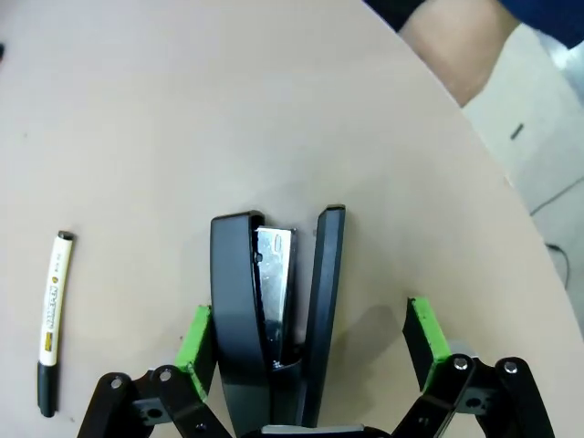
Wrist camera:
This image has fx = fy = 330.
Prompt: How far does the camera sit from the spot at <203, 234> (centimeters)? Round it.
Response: 16 centimeters

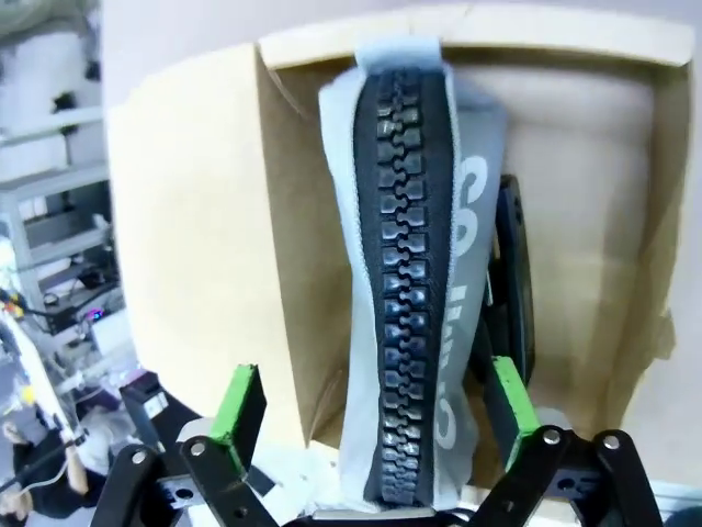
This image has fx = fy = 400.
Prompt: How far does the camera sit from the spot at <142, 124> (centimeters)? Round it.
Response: 23 centimeters

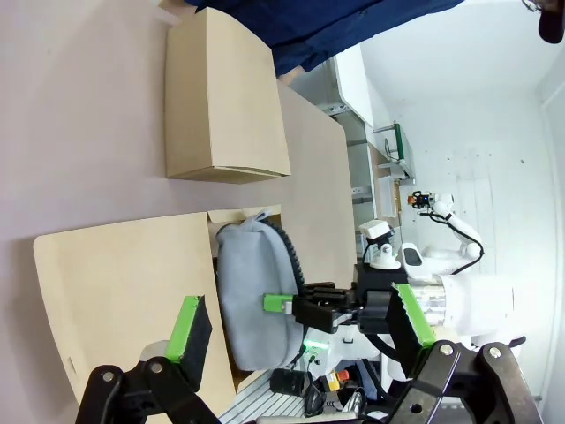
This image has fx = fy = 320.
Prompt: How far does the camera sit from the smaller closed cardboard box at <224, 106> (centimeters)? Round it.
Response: 40 centimeters

